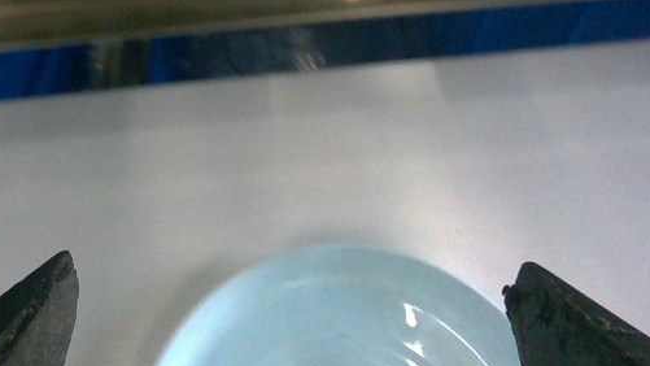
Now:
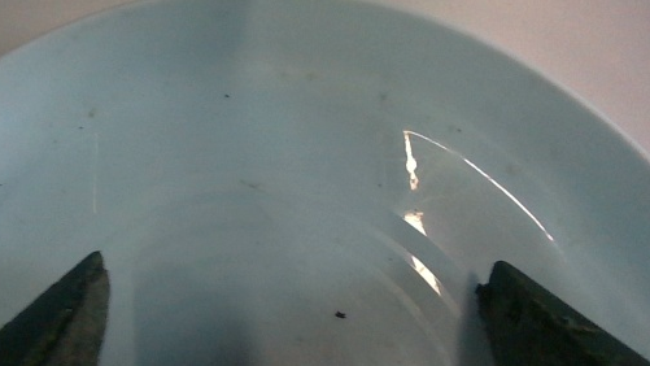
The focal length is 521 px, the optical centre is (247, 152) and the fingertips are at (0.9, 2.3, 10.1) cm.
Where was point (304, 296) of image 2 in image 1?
out of view
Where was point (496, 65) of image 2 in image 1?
[450, 278]
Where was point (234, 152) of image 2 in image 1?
[332, 319]
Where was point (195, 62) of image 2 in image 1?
[309, 275]
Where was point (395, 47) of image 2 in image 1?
[402, 268]
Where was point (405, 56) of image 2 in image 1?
[408, 272]
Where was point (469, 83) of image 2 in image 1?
[438, 285]
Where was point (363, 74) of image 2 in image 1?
[389, 280]
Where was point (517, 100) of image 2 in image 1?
[461, 294]
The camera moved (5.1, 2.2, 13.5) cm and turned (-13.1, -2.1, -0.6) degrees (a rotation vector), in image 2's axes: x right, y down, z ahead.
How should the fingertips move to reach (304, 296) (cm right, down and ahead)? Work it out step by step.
Same point in image 1: out of view, so can't triangulate
Depth by eye ≈ 10.5 cm
Right of the camera = (x - centre x) * depth / focal length = (304 - 247) * 10.5 / 521 = 1.1 cm
Down from the camera = (y - centre y) * depth / focal length = (296 - 152) * 10.5 / 521 = 2.9 cm
Offset = (right, down, depth) - fingertips = (1.1, 2.9, 10.5) - (0.9, 2.3, 10.1) = (0.2, 0.6, 0.4) cm
Between the fingers? yes
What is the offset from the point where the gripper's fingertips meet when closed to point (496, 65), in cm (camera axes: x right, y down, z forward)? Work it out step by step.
Same point in image 1: (450, 278)
Lens distortion: small
Without the rotation = (450, 278) rotated by (13.1, 2.1, 0.6) degrees = (465, 160)
Parallax in y = 160 - 65 = 95 px
Pixels from centre = 160 - 152 = 8 px
Depth = (focal length * move down - pixels from centre * move ahead) / parallax = (521 * 2.2 - 8 * 13.5) / 95 = (1146.2 - 108) / 95 = 1038.2 / 95 = 10.9 cm
Right of the camera = (x - centre x) * depth / focal length = (496 - 247) * 10.9 / 521 = 5.2 cm
Down from the camera = (y - centre y) * depth / focal length = (65 - 152) * 10.9 / 521 = -1.8 cm
Offset = (right, down, depth) - fingertips = (5.2, -1.8, 10.9) - (0.9, 2.3, 10.1) = (4.3, -4.1, 0.8) cm
Between the fingers? no
